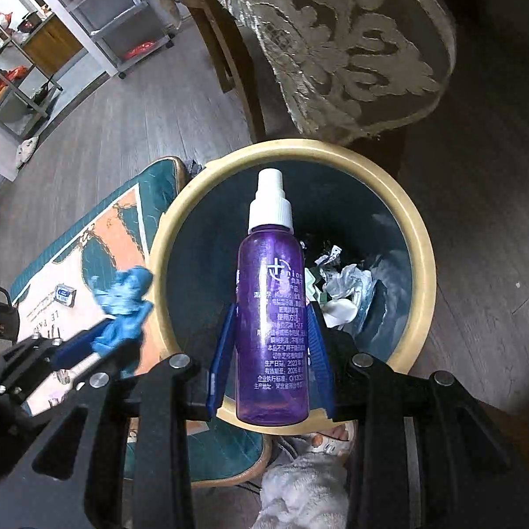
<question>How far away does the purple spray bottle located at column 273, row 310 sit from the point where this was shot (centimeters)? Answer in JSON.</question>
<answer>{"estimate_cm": 10.7}</answer>
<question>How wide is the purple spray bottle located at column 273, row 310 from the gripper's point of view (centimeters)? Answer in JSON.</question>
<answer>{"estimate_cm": 3.0}</answer>
